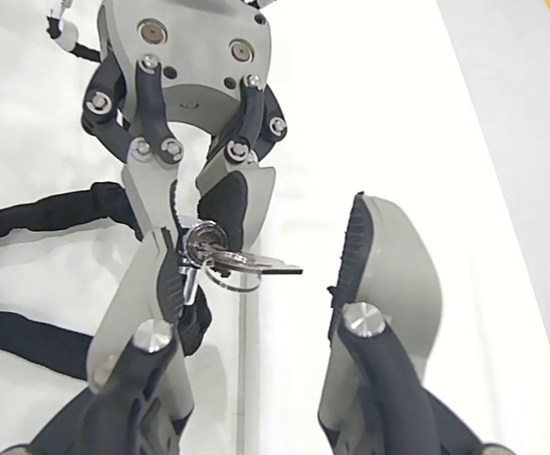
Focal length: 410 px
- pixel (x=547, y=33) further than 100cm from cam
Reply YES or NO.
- YES
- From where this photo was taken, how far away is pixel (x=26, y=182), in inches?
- Roughly 12.0in.
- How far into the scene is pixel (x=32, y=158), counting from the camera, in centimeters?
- About 31.3cm.
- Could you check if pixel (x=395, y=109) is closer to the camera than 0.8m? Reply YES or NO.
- YES
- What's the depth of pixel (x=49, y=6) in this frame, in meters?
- I'd say 0.361m.
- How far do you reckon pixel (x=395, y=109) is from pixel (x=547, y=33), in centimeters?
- About 180.0cm apart.
